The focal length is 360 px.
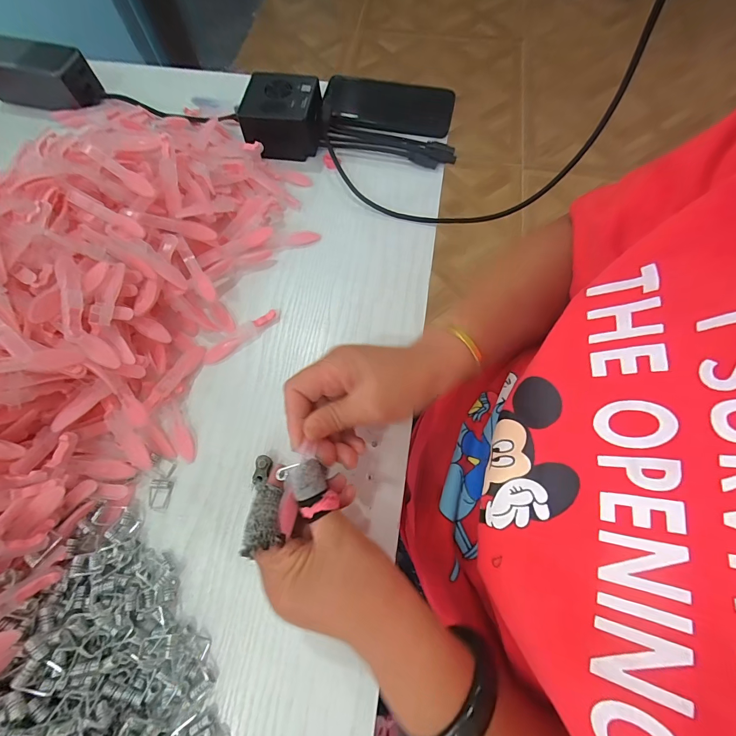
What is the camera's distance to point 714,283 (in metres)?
0.169

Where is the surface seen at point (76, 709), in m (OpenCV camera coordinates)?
(-0.177, 0.207, 0.216)

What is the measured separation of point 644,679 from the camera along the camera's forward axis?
0.148 meters

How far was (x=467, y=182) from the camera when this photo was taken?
150.4cm

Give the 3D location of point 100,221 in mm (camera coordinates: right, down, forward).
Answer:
(-228, -125, 303)

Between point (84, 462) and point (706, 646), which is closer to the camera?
point (706, 646)

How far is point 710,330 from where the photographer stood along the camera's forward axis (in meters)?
0.168

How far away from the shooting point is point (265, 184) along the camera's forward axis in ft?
1.241

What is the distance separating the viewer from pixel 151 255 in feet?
0.985

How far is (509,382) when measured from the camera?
0.984 ft

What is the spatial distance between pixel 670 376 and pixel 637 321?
0.034m

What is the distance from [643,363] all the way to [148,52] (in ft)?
5.469

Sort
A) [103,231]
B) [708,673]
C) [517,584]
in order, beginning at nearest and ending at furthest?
[708,673]
[517,584]
[103,231]

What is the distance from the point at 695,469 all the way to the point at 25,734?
0.380 meters

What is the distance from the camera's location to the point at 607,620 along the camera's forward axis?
16.8 centimetres

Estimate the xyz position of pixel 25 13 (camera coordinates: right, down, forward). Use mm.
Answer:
(-1073, -1112, 1117)

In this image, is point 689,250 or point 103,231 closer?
point 689,250

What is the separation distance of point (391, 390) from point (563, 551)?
13.1 centimetres

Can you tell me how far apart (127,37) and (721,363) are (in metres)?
1.778

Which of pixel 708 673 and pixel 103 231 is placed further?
pixel 103 231

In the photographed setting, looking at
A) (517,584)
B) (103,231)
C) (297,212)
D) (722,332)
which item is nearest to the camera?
(722,332)

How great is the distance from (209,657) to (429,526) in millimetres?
192

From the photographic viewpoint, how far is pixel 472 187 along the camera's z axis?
1.495 meters
